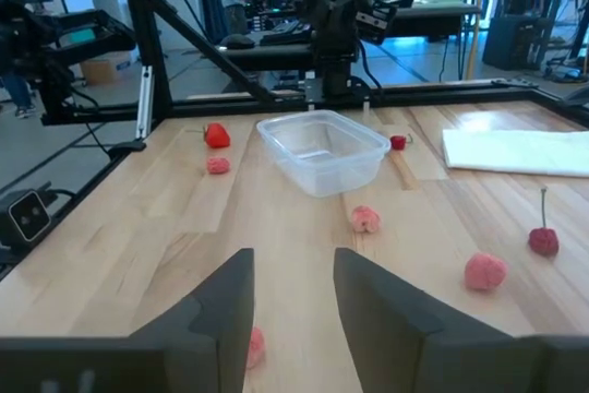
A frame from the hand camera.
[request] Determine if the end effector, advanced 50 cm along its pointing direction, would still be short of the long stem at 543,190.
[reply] no
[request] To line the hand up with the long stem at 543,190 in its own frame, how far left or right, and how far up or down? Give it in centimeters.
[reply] right 29.9, down 7.3
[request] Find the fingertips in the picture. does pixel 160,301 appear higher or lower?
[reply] lower
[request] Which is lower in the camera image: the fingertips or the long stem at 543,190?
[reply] the fingertips
